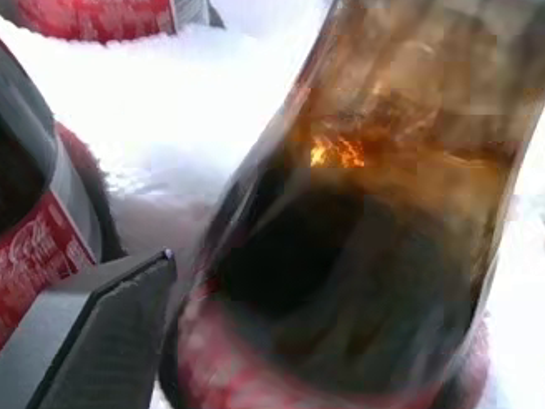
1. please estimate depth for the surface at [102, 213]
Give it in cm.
around 13.8cm
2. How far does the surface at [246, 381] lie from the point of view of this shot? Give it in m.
around 0.106m
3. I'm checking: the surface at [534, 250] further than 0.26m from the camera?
no
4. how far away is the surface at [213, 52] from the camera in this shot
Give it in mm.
around 168mm
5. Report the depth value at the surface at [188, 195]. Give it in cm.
around 14.3cm
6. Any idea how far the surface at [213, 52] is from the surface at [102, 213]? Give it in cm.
around 5.4cm
